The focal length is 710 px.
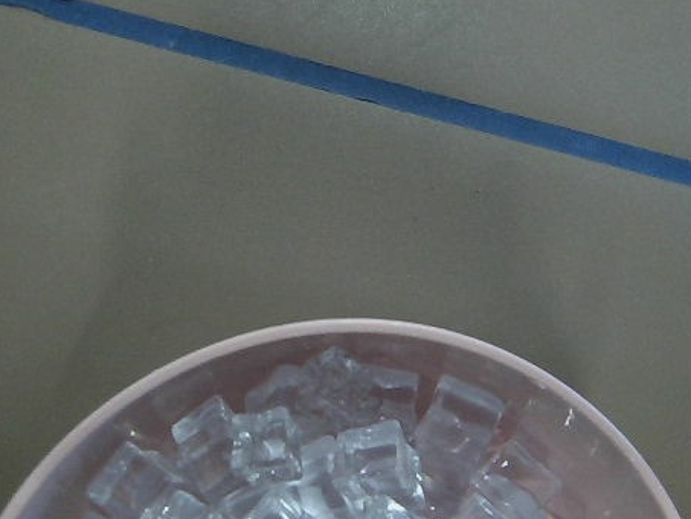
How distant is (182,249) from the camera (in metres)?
0.273

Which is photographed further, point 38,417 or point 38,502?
point 38,417

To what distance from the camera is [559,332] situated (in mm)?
287

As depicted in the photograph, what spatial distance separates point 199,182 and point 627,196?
173mm

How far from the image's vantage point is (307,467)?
0.735ft

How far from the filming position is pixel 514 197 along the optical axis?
285 mm

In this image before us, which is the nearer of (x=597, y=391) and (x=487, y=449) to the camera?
(x=487, y=449)

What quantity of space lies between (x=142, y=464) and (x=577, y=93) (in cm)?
21.6

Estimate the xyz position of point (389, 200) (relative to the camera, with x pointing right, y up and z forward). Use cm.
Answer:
(1.8, 2.3, 28.0)

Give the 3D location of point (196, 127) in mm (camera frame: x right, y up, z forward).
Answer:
(-58, 51, 273)

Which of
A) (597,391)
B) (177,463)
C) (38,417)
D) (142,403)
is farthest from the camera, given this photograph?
(597,391)

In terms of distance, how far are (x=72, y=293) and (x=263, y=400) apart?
9.4 centimetres

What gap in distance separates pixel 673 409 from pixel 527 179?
11.2 centimetres

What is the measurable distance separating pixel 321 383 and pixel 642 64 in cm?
18.7

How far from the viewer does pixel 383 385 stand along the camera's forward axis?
230mm

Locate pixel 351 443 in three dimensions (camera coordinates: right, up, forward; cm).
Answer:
(0.2, -5.9, 22.6)

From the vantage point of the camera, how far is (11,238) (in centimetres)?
26.7

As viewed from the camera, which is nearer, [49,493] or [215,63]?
[49,493]

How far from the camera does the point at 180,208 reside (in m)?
0.273

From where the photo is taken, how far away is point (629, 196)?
0.289 metres

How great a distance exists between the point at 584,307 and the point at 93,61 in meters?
0.217

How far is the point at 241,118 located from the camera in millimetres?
275

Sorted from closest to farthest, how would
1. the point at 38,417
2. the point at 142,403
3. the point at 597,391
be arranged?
the point at 142,403
the point at 38,417
the point at 597,391
